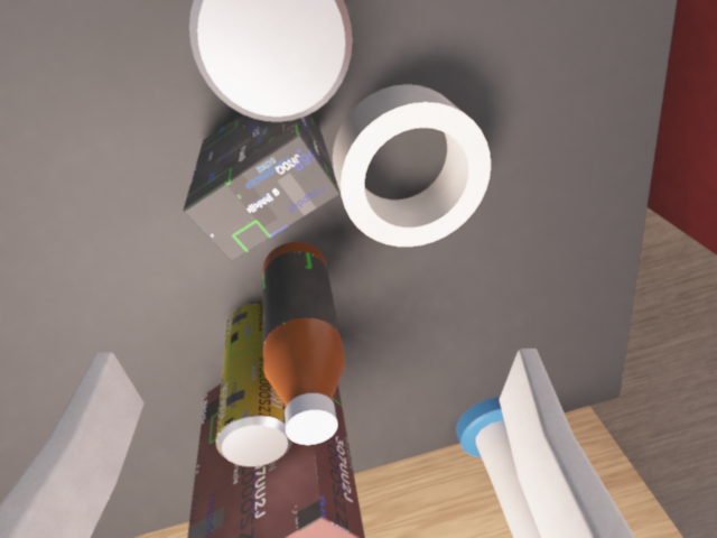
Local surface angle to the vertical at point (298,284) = 0°
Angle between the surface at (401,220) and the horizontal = 90°
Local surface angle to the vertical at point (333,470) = 0°
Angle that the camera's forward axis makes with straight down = 35°
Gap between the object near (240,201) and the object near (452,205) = 1.3 cm
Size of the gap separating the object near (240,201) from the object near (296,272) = 6.4 cm
